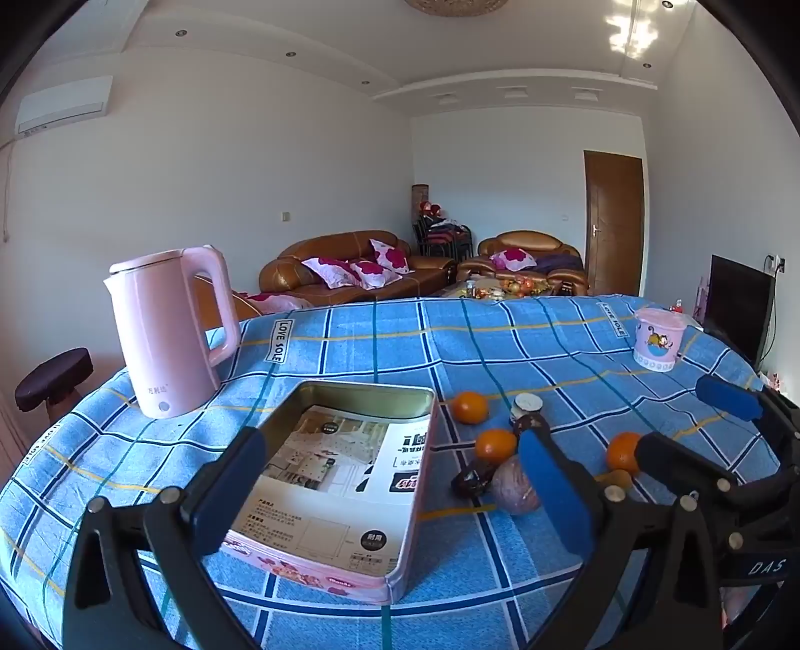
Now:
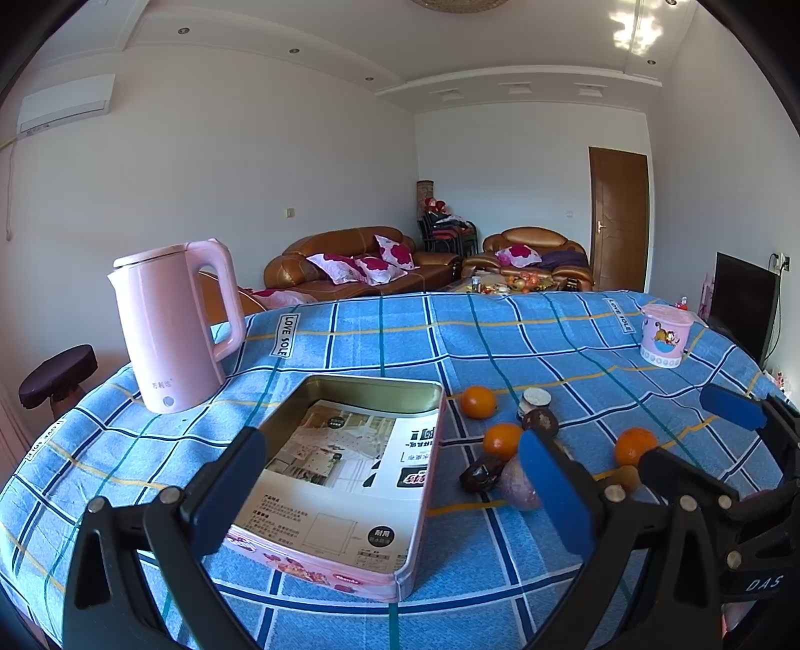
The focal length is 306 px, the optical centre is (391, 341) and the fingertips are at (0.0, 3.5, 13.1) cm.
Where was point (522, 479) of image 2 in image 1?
[512, 483]
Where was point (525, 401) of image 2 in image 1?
[517, 406]
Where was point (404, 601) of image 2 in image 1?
[396, 603]
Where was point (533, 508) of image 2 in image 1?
[524, 512]
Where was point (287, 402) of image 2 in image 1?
[281, 408]
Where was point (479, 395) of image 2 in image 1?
[471, 401]
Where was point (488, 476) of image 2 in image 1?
[479, 481]
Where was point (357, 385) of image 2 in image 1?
[350, 391]
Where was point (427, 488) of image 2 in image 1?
[419, 493]
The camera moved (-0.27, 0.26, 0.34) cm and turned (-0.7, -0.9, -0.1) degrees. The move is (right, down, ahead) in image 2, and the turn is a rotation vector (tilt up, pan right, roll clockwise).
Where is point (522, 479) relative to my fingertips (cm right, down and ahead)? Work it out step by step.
Same point in image 1: (512, 483)
Lens distortion: too large to triangulate
Depth by eye ≈ 18.2 cm
Right of the camera ≈ 9.1 cm
Down from the camera ≈ 9.5 cm
From the fingertips = (right, down, depth) - fingertips = (9.1, 9.5, 18.2) - (0.0, 3.5, 13.1) = (9.1, 6.0, 5.1) cm
Between the fingers? no
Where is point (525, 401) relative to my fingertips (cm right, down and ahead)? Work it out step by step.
Same point in image 1: (517, 406)
Lens distortion: small
Corrected for the turn = (517, 406) rotated by (0.7, 0.9, 0.1) degrees = (522, 403)
Disparity in x = 522 - 525 = -3 px, too small to triangulate
Depth by eye ≈ 28.9 cm
Right of the camera ≈ 13.8 cm
Down from the camera ≈ 6.1 cm
From the fingertips = (right, down, depth) - fingertips = (13.8, 6.1, 28.9) - (0.0, 3.5, 13.1) = (13.8, 2.6, 15.8) cm
Between the fingers? no
